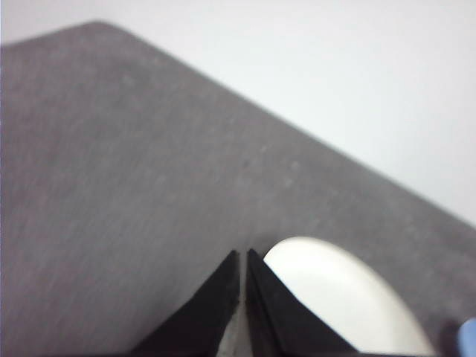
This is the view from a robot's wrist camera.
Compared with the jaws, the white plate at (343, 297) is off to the right.
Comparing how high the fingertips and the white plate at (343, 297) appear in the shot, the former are higher.
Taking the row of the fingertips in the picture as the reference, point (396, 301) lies below it.
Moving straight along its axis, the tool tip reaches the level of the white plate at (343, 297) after 192 millimeters.
